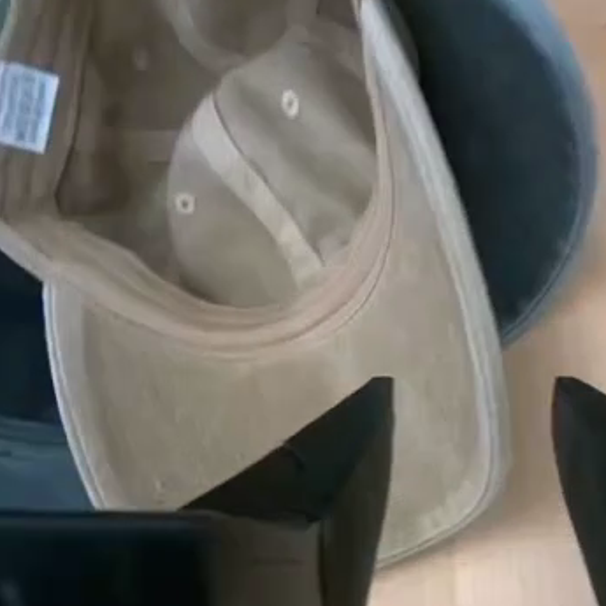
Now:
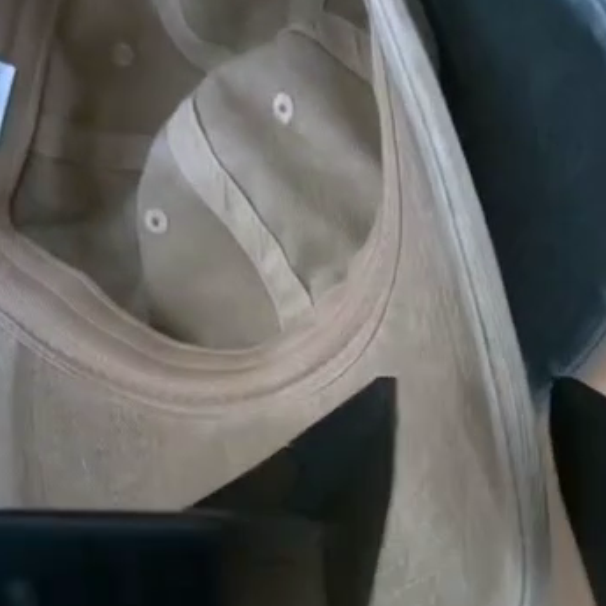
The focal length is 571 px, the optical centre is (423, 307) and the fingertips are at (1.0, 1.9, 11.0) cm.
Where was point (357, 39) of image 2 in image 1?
[348, 40]
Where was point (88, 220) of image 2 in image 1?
[122, 205]
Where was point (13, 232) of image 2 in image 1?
[62, 218]
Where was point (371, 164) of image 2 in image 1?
[365, 147]
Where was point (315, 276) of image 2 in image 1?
[324, 242]
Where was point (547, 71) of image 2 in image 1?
[500, 71]
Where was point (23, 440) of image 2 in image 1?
[97, 381]
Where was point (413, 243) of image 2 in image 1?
[405, 208]
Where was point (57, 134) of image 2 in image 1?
[92, 132]
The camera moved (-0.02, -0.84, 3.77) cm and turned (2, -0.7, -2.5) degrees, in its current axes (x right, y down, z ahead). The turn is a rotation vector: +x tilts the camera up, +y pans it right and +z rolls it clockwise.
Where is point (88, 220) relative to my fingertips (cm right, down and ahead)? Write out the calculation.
Match in image 1: (122, 205)
Lens distortion: small
With the camera's turn undone = (122, 205) rotated by (-2, 0.7, 2.5) degrees = (137, 213)
Shift in x = 137 − 88 = 49 px
Pixels from centre = 137 − 423 = -286 px
Depth = (focal length × move right − pixels from centre × move ahead) ÷ shift = (571 × (-0.02) − (-286) × 3.77) ÷ 49 = (-11.42 − (-1078.22)) ÷ 49 = 1066.8 ÷ 49 = 21.8 cm
Right of the camera = (x − centre x) × depth ÷ focal length = (88 − 423) × 21.8 ÷ 571 = -12.8 cm
Down from the camera = (y − centre y) × depth ÷ focal length = (220 − 307) × 21.8 ÷ 571 = -3.3 cm
From the fingertips = (right, down, depth) − fingertips = (-12.8, -3.3, 21.8) − (1.0, 1.9, 11.0) = (-13.8, -5.2, 10.8) cm
Would the fingertips close on that exact spot? no
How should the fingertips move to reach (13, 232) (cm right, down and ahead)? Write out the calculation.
Match in image 1: (62, 218)
Lens distortion: small
With the camera's turn undone = (62, 218) rotated by (-2, 0.7, 2.5) degrees = (77, 224)
Shift in x = 77 − 13 = 64 px
Pixels from centre = 77 − 423 = -346 px
Depth = (focal length × move right − pixels from centre × move ahead) ÷ shift = (571 × (-0.02) − (-346) × 3.77) ÷ 64 = (-11.42 − (-1304.42)) ÷ 64 = 1293 ÷ 64 = 20.2 cm
Right of the camera ≈ -14.7 cm
Down from the camera ≈ -2.7 cm
From the fingertips = (right, down, depth) − fingertips = (-14.7, -2.7, 20.2) − (1.0, 1.9, 11.0) = (-15.7, -4.6, 9.2) cm
Would the fingertips close on that exact spot? no
